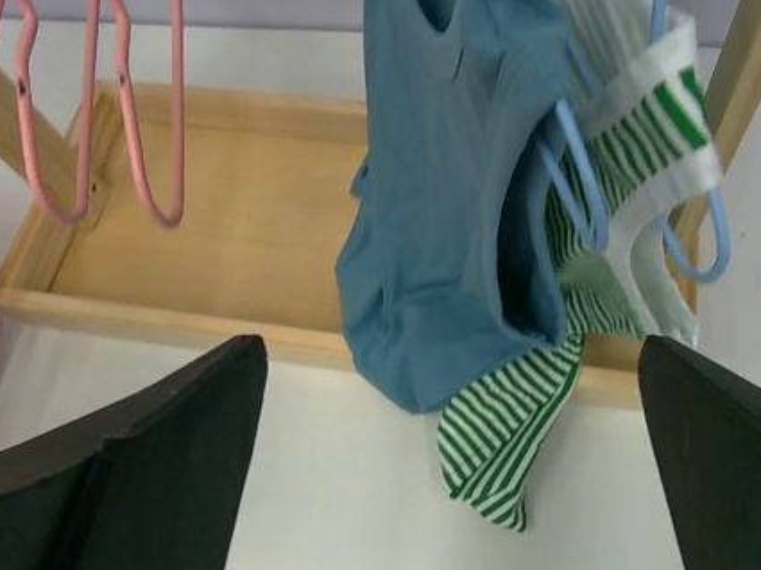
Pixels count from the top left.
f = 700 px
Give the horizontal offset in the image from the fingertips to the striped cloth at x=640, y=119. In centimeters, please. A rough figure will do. Something like 6 cm right.
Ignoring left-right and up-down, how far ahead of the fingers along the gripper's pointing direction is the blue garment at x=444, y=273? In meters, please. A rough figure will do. 0.23 m from the fingertips.
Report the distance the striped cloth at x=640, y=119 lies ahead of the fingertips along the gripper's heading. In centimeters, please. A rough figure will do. 10 cm ahead.
